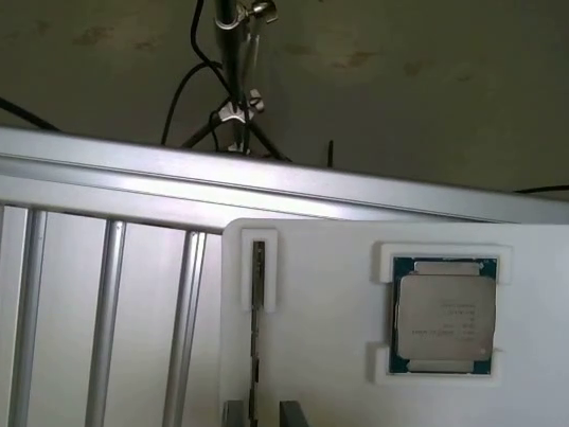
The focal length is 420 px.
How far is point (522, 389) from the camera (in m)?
0.195
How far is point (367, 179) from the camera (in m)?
0.200
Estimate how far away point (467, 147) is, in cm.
102.9
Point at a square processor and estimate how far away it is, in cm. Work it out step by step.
Position in the image: (443, 296)
Edge pixels: (442, 372), (444, 258)
Size in the image = √((444 − 442)² + (372 − 258)²) = 114 px
True size ≈ 5.1 cm
Distance from the camera = focal length × true size ÷ size in the image = 420 × 5.1 ÷ 114 = 18.8 cm
